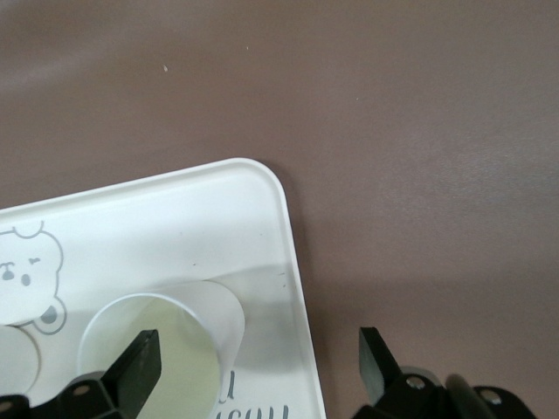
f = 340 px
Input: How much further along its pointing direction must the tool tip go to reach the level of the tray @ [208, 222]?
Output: About 0.088 metres.
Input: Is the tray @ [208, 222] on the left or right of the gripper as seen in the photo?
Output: Left, as far as I can tell.
